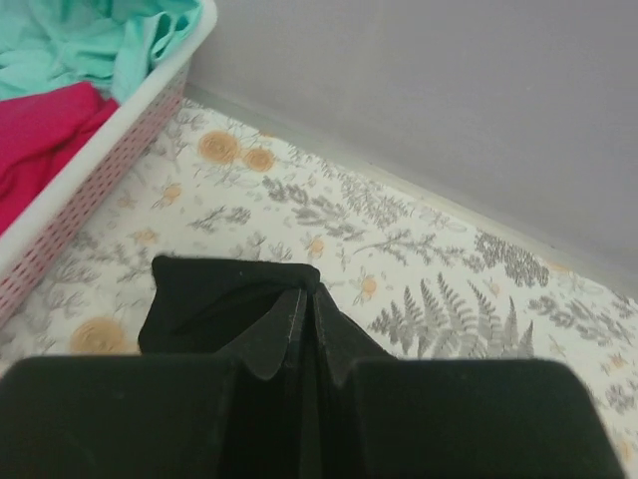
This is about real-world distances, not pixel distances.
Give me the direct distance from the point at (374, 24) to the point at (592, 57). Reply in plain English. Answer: Roughly 15.2 centimeters in a straight line.
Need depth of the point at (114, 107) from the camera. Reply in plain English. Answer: Roughly 29.7 centimeters from the viewpoint.
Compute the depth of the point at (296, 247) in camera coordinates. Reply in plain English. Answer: It's roughly 34.8 centimeters from the lens.
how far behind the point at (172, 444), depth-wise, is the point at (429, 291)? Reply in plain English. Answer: By about 32.4 centimeters.
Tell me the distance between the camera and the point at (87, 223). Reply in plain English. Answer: I'd estimate 32.5 centimeters.
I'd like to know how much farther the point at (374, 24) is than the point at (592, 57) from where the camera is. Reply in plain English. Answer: About 4.0 centimeters further away.
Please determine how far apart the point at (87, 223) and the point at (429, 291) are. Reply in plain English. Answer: 30.2 centimeters or so.
